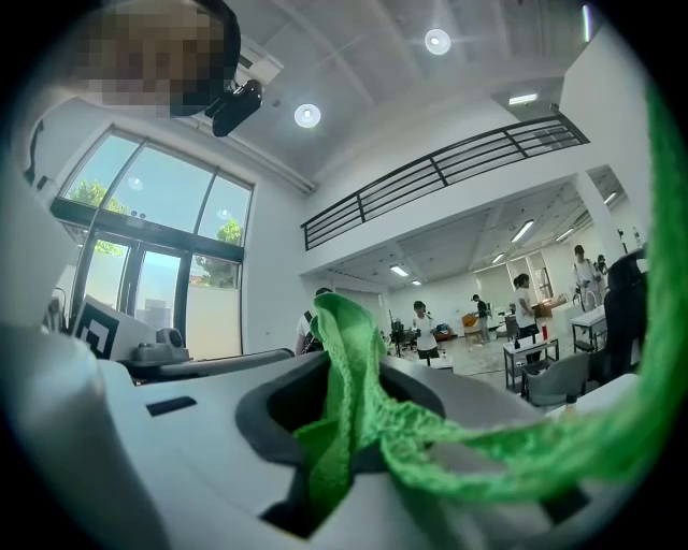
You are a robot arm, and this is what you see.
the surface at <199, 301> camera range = 204 centimeters.
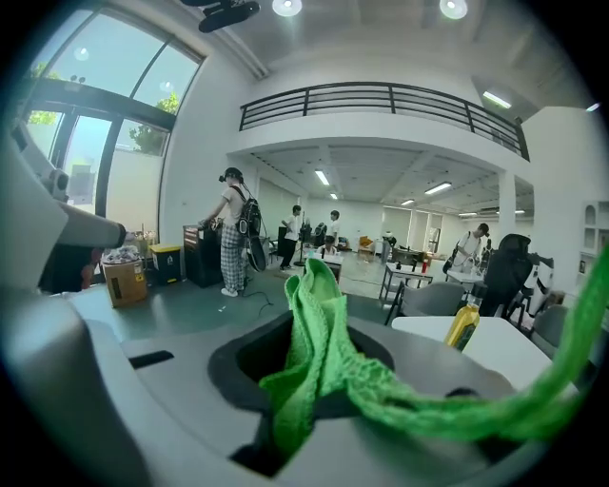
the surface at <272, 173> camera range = 413 centimeters.
